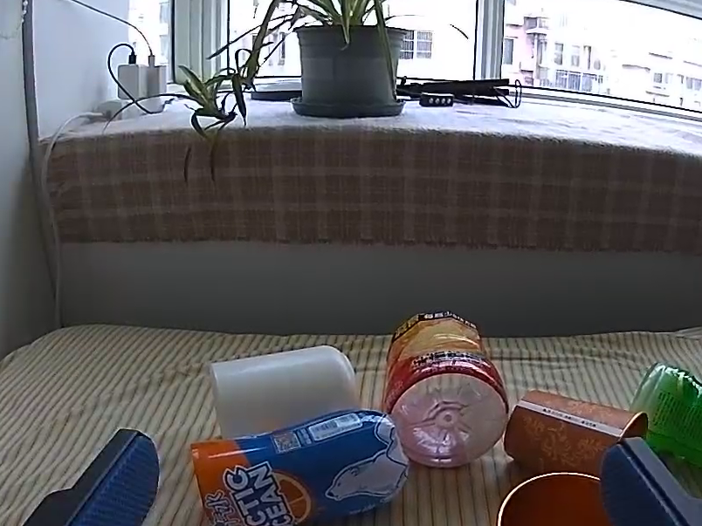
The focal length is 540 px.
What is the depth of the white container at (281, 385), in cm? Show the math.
Actual size ~ 9.7 cm
Opposite edges: (214, 402), (357, 377)
Size in the image = sqrt((357 - 214)**2 + (402 - 377)**2) = 145 px
Depth = focal length * actual size / size in the image = 540 * 9.7 / 145 = 36.1 cm
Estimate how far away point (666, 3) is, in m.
1.138
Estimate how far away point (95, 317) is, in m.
0.628
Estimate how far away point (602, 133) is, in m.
0.632
